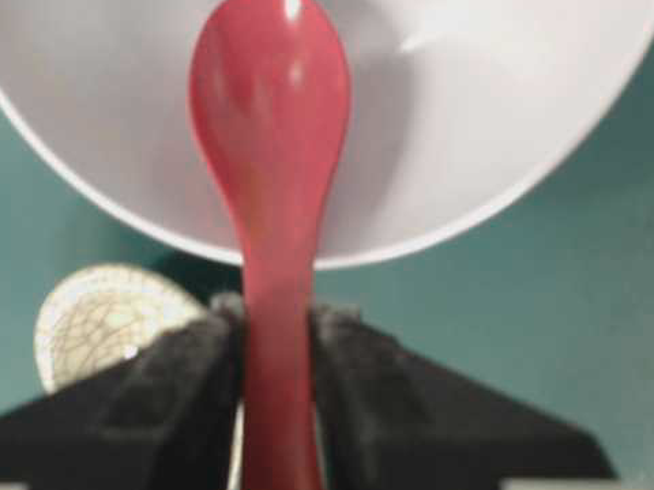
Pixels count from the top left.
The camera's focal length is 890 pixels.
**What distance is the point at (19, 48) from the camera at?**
roughly 7.7 in

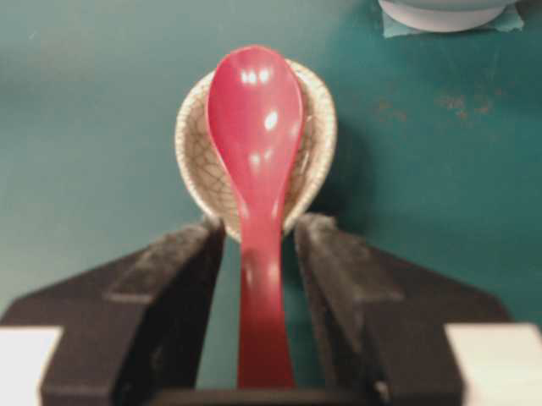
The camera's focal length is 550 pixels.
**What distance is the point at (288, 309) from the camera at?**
roughly 8.3 in

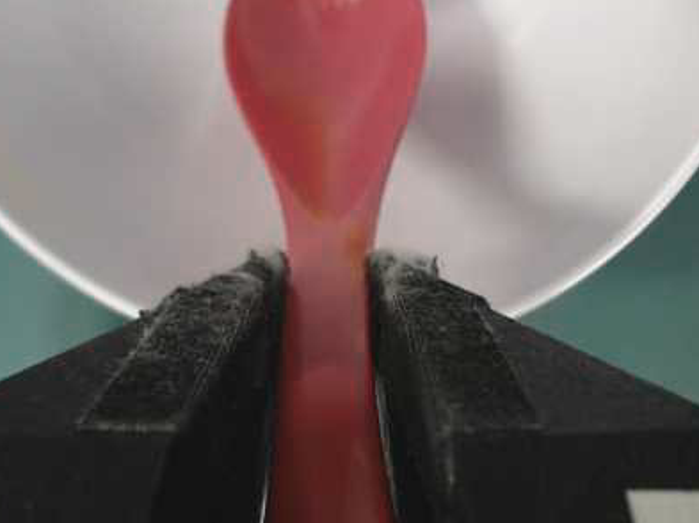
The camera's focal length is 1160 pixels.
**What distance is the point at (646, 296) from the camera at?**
roughly 9.7 in

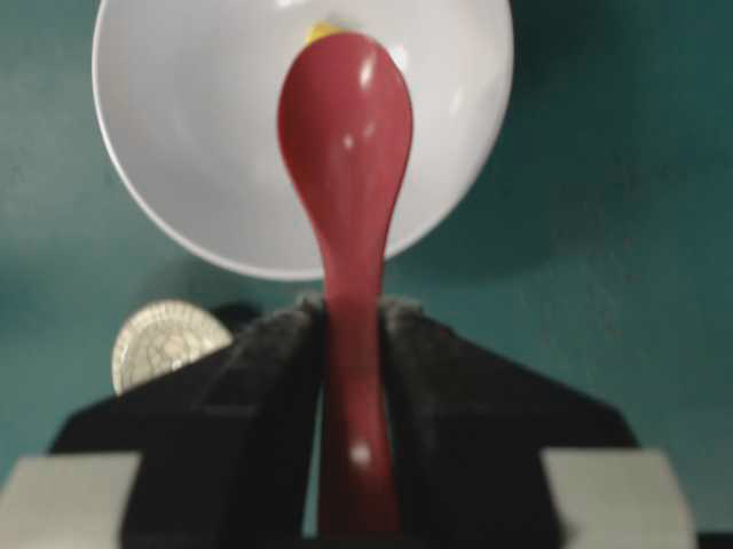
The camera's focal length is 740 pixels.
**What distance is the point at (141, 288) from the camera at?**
roughly 13.7 in

